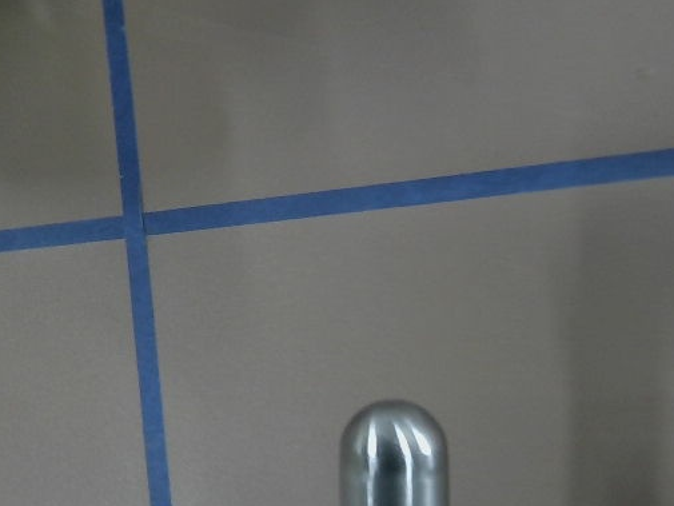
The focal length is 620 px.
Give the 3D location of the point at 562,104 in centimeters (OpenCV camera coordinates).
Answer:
(8.2, -5.4, 22.7)

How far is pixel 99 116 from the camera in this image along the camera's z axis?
272mm

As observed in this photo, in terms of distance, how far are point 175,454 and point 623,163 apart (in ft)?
0.693

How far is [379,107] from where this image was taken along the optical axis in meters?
0.243

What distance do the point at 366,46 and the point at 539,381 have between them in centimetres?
14.4

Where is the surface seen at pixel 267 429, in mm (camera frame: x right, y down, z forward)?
(-28, 72, 251)

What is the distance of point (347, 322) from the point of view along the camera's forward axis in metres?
0.244

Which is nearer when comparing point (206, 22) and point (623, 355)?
point (623, 355)

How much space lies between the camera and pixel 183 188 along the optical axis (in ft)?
0.861

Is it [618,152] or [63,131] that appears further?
[63,131]

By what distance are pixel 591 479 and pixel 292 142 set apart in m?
0.171

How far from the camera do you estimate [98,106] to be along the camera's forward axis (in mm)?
273

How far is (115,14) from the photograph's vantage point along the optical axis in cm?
27.1

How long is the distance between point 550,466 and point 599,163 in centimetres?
11.2

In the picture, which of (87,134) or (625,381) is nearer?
(625,381)

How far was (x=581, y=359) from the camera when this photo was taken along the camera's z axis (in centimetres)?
22.3

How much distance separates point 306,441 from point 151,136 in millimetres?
142

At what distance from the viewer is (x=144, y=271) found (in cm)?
26.6

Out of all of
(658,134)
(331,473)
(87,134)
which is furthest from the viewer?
(87,134)

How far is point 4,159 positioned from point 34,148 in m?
0.016

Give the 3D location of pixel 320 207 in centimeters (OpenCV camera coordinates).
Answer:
(-0.6, -1.8, 24.8)

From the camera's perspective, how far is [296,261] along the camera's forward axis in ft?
0.819

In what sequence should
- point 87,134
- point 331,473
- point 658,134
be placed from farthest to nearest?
point 87,134
point 331,473
point 658,134
